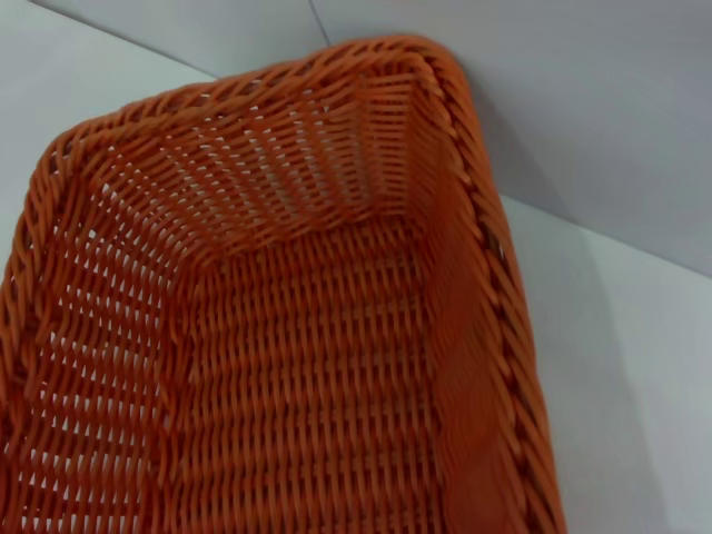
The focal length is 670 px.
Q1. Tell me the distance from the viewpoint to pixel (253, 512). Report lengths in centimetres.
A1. ~29.5 centimeters.

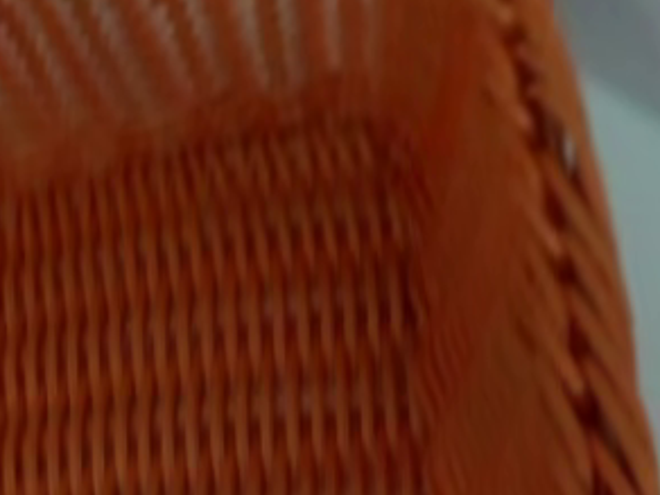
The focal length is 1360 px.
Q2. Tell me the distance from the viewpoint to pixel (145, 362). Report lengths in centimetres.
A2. ~33.1 centimeters.

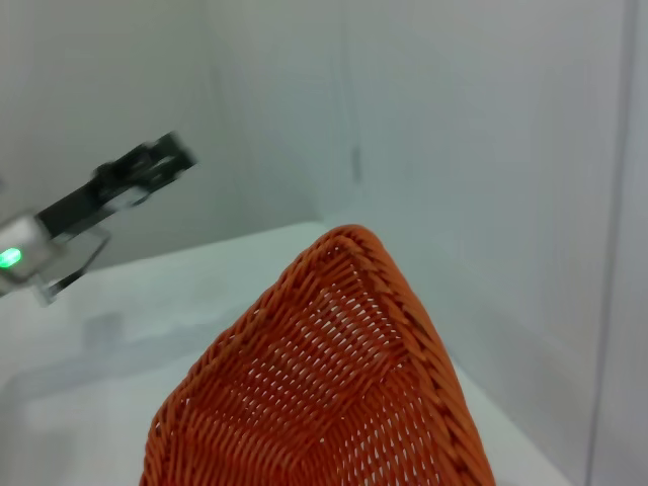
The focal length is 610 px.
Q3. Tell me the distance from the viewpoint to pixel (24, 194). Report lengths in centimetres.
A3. ~105.9 centimeters.

